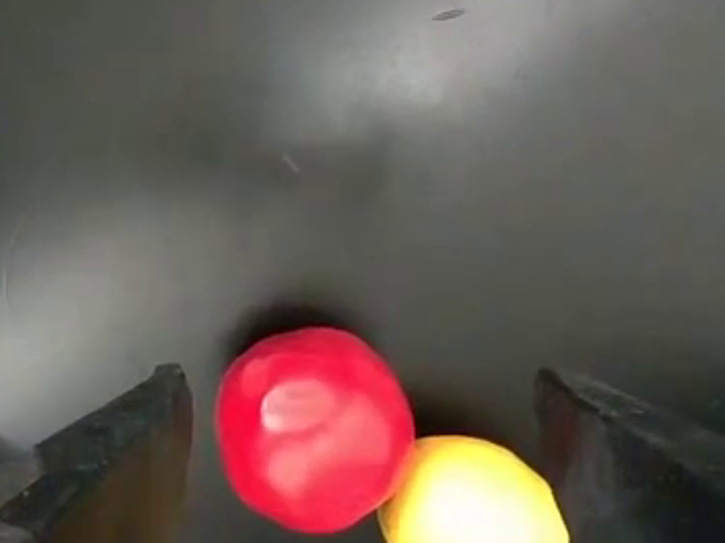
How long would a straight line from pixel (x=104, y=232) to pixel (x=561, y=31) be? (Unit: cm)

My estimate is 18.1 cm.

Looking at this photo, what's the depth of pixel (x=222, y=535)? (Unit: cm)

Around 28.1 cm.

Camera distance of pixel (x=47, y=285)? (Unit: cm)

It's 23.8 cm away.

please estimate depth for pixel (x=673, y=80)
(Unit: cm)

Roughly 25.6 cm.

